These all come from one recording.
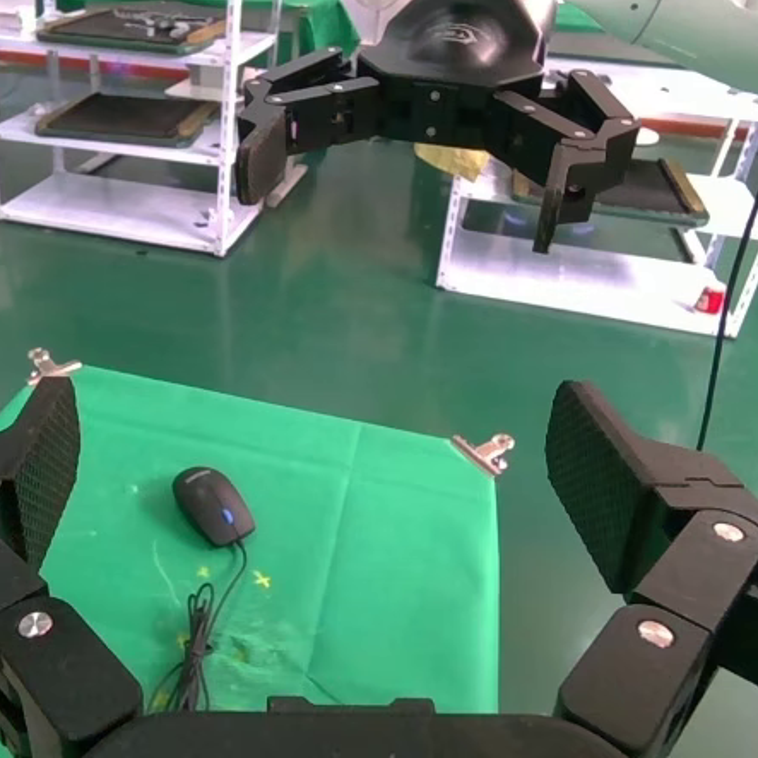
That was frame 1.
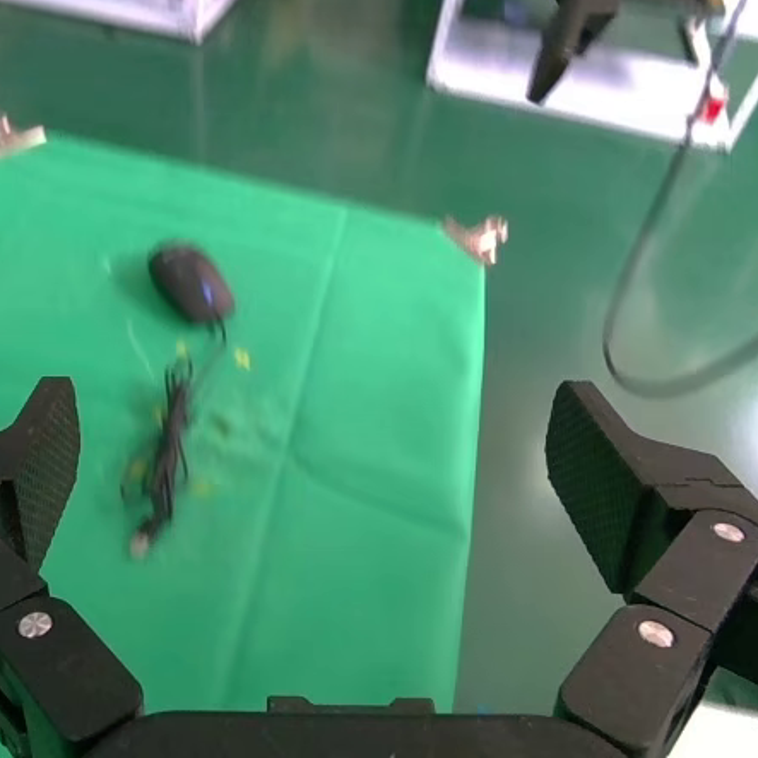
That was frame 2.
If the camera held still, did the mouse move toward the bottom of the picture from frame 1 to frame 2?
No

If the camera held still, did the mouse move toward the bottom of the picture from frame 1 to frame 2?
No

